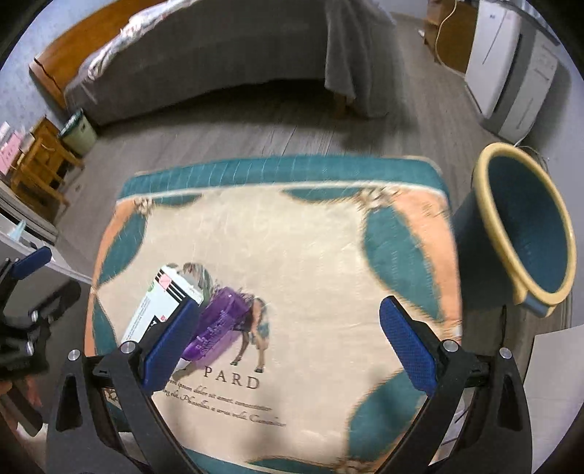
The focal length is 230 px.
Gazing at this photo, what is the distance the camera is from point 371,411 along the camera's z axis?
0.154 m

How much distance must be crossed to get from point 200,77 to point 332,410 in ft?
3.008

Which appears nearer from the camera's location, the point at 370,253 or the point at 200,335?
the point at 200,335

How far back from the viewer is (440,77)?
725mm

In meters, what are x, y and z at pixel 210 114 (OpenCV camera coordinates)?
(-0.315, -0.496, 0.757)

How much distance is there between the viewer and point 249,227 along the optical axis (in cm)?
25.5

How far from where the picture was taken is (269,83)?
2.593 ft

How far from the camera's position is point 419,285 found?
194 mm

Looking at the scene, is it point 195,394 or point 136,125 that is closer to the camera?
point 195,394

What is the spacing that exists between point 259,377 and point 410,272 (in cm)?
18.4

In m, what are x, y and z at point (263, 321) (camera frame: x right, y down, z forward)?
(-0.026, 0.083, 0.214)

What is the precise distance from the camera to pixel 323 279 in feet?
0.720

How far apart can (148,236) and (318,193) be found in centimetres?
24.3

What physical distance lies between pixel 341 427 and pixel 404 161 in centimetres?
31.0

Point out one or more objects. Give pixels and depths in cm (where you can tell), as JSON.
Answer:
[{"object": "mat", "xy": [310, 255], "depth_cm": 23.2}, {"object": "white box", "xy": [160, 306], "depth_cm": 21.7}, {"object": "bin", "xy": [526, 225]}]

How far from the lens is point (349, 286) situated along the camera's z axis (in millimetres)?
211

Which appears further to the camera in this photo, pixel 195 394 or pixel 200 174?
pixel 200 174

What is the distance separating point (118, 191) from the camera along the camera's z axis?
2.267 feet
